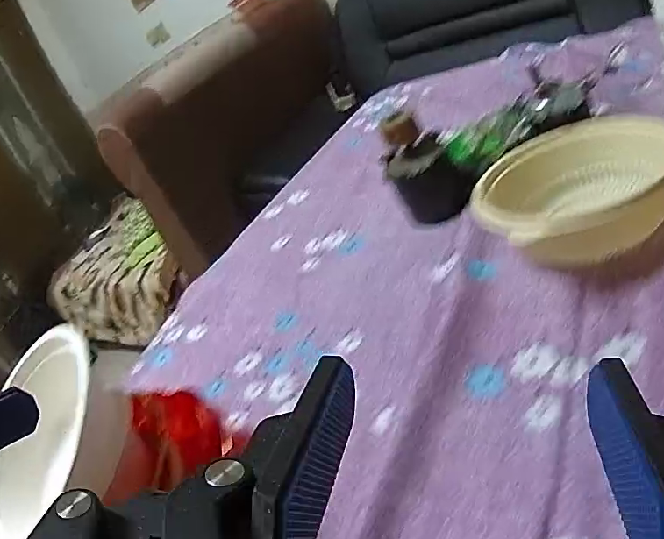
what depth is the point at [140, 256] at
Roughly 2.027 m
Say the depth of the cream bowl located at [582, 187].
Roughly 0.369 m
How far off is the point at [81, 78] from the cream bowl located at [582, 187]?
Roughly 3.517 m
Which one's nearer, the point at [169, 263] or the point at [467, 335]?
The point at [467, 335]
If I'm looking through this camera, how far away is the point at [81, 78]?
Roughly 3.111 m
